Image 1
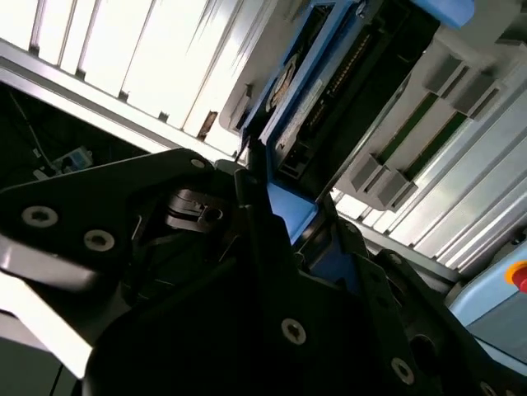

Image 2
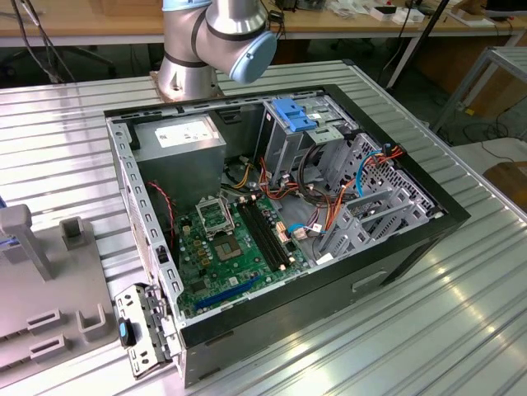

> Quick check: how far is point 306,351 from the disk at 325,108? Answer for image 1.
8.9 cm
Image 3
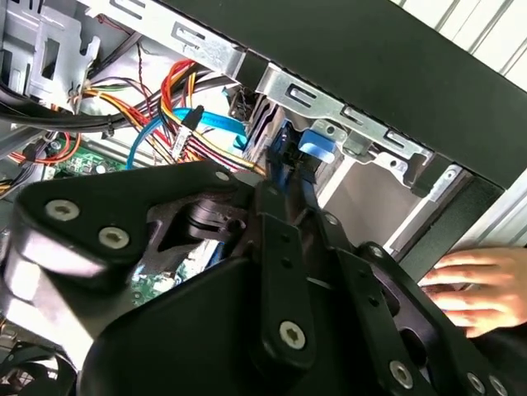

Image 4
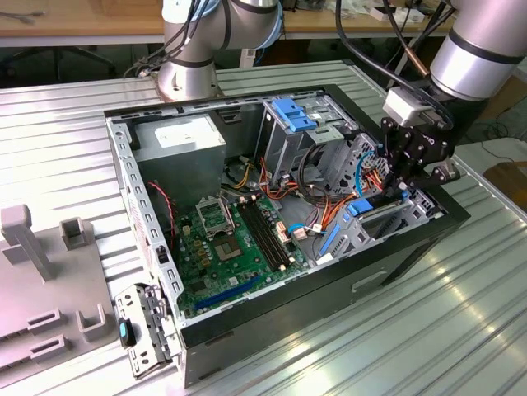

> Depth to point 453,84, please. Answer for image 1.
27.1 cm
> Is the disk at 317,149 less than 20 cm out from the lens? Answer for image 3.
Yes
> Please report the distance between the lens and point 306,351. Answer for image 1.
6.2 cm
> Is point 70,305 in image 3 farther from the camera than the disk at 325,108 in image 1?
No
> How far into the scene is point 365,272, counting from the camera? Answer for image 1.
9.4 cm
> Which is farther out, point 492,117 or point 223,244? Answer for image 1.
Point 492,117
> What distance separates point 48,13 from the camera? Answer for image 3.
20.2 cm
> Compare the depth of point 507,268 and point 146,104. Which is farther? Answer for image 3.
Point 507,268
